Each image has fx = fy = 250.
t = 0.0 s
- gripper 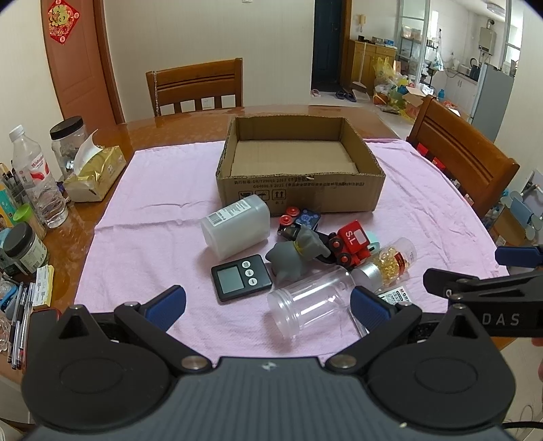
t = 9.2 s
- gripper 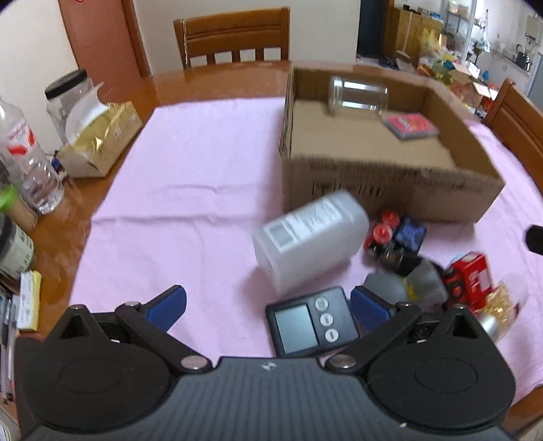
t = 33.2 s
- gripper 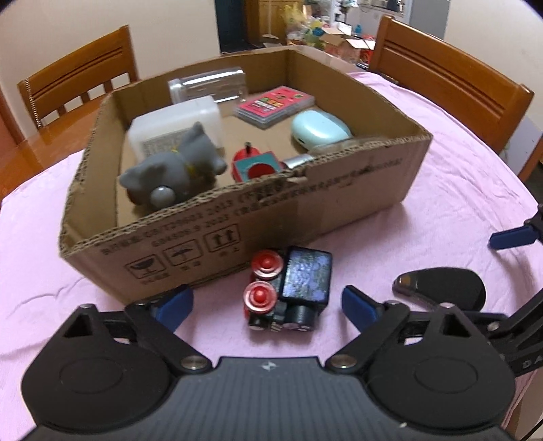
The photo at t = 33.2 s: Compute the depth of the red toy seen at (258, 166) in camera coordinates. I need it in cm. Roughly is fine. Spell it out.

fifteen centimetres

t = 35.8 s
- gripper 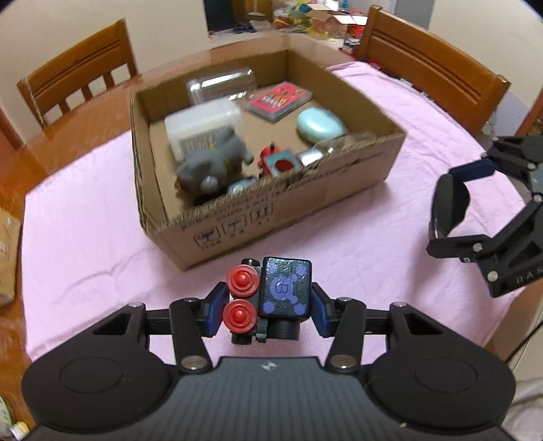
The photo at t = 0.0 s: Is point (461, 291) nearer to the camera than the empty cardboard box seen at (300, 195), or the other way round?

point (461, 291)

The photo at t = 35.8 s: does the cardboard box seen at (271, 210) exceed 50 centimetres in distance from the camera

no

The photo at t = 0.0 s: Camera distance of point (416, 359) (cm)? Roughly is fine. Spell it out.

five centimetres

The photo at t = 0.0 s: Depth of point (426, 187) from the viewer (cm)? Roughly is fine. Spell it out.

forty-six centimetres

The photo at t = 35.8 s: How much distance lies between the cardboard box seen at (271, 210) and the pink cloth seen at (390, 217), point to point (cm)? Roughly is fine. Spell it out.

fourteen centimetres

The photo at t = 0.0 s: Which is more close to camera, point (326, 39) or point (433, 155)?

point (433, 155)

